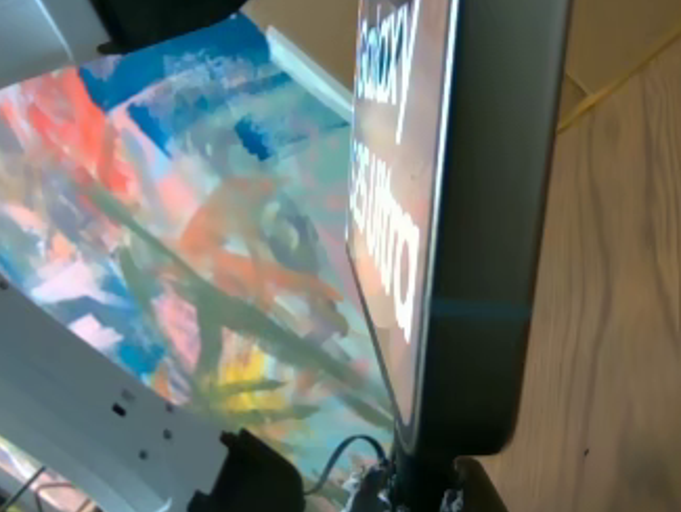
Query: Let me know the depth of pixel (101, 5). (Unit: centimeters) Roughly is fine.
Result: 22 centimeters
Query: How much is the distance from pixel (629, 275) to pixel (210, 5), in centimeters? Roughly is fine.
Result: 37 centimeters
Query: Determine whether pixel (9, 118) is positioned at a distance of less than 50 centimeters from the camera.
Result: nope
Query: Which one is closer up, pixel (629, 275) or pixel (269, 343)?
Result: pixel (629, 275)
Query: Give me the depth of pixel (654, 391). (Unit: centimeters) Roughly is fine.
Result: 38 centimeters
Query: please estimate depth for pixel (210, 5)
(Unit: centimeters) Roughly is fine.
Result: 22 centimeters
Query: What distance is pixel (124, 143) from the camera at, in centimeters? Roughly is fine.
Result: 104 centimeters
